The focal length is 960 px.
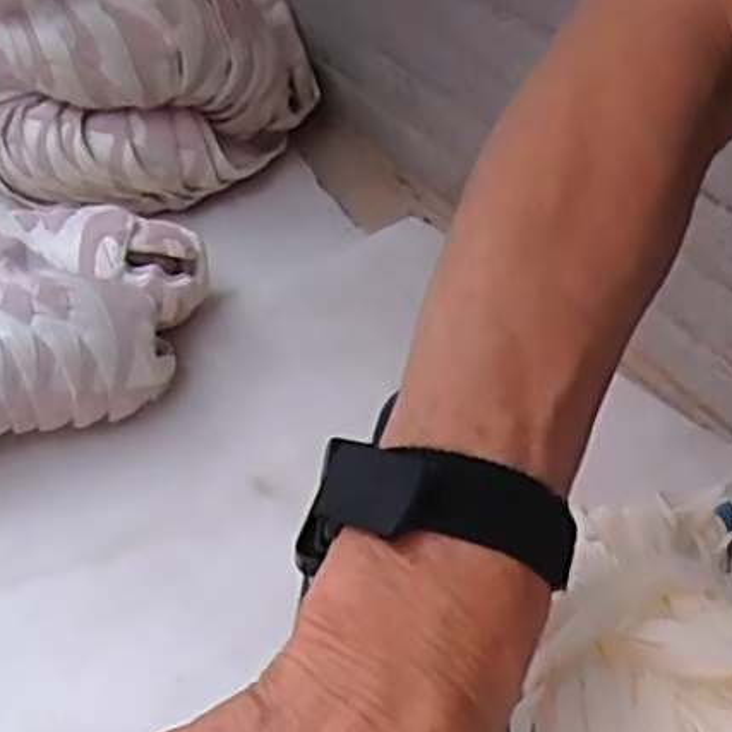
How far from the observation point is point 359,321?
1.008 metres

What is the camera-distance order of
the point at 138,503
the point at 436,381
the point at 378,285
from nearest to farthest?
the point at 436,381, the point at 138,503, the point at 378,285

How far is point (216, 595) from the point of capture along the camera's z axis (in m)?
0.779

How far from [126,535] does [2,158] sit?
58.1 centimetres

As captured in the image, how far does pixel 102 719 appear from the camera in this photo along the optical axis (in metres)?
0.692

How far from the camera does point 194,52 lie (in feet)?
3.548

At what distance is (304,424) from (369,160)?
1.599 feet

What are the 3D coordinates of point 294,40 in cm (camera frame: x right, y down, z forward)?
(-9.8, -44.7, 128.8)

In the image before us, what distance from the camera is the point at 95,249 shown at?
2.963 feet

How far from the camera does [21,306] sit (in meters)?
0.830

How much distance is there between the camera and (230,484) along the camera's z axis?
33.98 inches

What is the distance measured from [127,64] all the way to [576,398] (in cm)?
92.9

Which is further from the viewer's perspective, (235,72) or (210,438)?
(235,72)

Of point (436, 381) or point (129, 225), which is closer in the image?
point (436, 381)

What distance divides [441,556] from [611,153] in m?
0.118

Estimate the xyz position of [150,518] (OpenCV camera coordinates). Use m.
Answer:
(-0.192, 0.136, 0.843)

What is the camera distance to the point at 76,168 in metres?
1.096

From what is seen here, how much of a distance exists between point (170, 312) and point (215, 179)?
0.317m

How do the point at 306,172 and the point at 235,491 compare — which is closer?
the point at 235,491

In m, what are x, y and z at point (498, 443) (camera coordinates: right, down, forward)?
(0.032, 0.019, 0.242)

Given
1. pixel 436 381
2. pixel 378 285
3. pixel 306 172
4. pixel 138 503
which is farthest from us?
pixel 306 172

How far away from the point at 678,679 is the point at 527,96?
0.176 metres

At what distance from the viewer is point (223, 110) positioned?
1.163m
